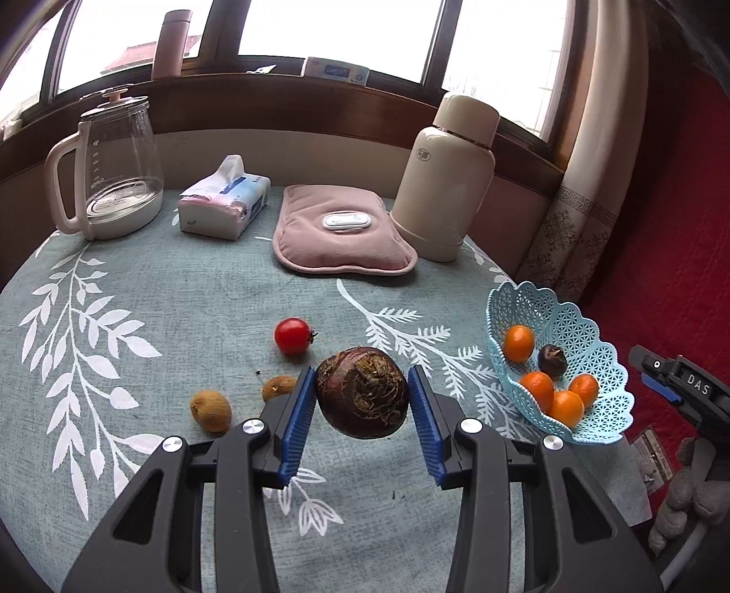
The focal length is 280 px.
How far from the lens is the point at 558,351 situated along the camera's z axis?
0.255 m

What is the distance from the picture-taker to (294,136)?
467 millimetres

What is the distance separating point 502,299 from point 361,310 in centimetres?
15.7

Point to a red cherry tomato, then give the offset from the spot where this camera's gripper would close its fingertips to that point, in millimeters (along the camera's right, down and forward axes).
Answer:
[293, 336], offset (-53, -7, 80)

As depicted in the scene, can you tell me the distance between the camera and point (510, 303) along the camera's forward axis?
0.969ft

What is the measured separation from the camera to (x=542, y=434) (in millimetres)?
202

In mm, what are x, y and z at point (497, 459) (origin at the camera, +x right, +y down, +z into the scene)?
(36, 42, 60)

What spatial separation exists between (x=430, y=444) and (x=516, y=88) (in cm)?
100.1

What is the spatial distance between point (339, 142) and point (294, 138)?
9.1cm

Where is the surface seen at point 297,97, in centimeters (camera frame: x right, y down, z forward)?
(-12.2, -38.1, 41.5)

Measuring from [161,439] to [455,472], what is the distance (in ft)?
0.589

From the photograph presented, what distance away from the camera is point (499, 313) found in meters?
0.285

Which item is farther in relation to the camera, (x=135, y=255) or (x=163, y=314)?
(x=135, y=255)

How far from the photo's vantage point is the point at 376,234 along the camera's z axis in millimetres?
327

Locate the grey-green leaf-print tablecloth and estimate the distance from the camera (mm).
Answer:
(183, 296), 228 mm

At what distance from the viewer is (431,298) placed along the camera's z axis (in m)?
0.322

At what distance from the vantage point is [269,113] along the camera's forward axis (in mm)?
421

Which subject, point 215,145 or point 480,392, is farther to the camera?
point 215,145

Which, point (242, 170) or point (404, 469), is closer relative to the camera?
point (404, 469)
